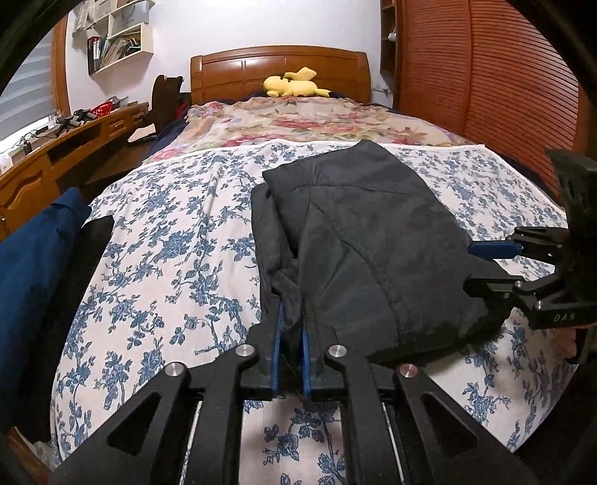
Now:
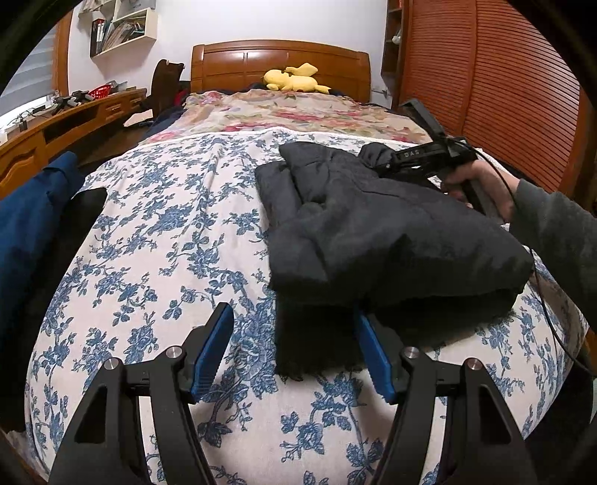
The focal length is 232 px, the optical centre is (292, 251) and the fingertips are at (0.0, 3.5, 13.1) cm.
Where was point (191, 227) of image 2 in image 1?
[193, 254]
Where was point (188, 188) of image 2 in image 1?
[190, 213]
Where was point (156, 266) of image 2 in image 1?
[162, 293]
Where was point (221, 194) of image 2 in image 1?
[220, 218]
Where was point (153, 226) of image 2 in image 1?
[159, 253]
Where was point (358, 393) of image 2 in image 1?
[334, 411]
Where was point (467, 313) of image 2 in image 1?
[452, 331]
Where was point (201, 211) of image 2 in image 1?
[201, 238]
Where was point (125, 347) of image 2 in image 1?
[138, 368]
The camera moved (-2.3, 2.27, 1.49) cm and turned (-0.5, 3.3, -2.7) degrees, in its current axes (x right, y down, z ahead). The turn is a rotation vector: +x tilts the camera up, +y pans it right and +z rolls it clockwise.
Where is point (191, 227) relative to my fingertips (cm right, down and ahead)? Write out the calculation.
Match in image 1: (193, 254)
Lens distortion: too large to triangulate
Depth ≈ 23.9 cm
Right of the camera ≈ -11.2 cm
Down from the camera ≈ -2.7 cm
Offset = (right, down, depth) − fingertips = (-11.2, -2.7, 23.9) − (0.0, 3.5, 13.1) = (-11.2, -6.2, 10.8) cm
Between the fingers? no
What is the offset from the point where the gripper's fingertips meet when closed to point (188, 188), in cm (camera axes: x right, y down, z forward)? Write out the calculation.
Match in image 1: (190, 213)
Lens distortion: too large to triangulate
Depth ≈ 30.8 cm
Right of the camera ≈ -15.3 cm
Down from the camera ≈ -9.3 cm
Offset = (right, down, depth) − fingertips = (-15.3, -9.3, 30.8) − (0.0, 3.5, 13.1) = (-15.3, -12.8, 17.7) cm
Between the fingers? no
